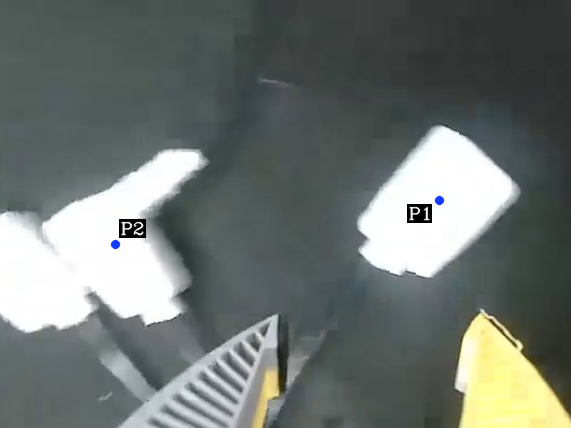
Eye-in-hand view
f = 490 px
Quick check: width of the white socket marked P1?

4.2 cm

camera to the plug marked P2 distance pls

19.9 cm

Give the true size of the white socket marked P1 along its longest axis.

6.2 cm

